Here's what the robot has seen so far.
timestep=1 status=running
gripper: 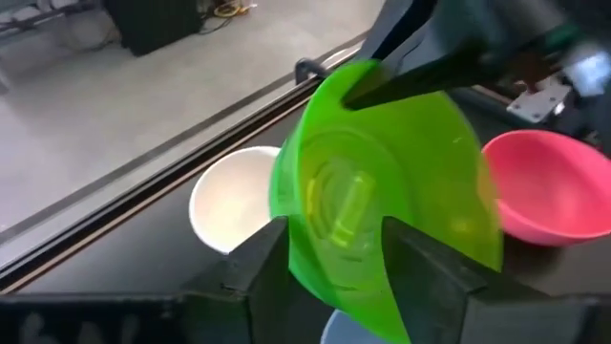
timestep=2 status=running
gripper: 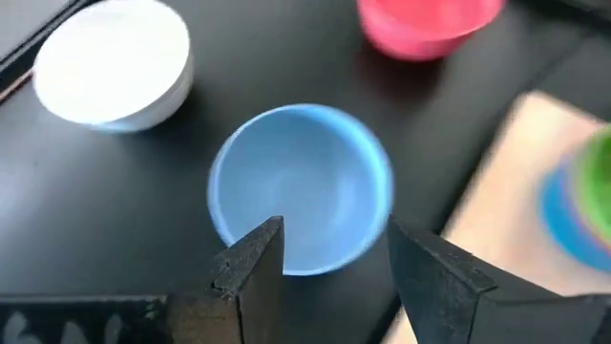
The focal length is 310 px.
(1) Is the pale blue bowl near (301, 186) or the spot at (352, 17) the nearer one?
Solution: the pale blue bowl near (301, 186)
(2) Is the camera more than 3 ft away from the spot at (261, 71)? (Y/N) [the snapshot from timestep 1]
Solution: Y
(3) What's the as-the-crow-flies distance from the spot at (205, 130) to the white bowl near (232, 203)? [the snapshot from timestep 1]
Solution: 4.9 ft
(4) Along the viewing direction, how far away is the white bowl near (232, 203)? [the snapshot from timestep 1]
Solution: 1.3 ft
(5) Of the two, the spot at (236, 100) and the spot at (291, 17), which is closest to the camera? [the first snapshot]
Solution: the spot at (236, 100)
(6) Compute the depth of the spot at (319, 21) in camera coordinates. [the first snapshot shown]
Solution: 8.0 ft
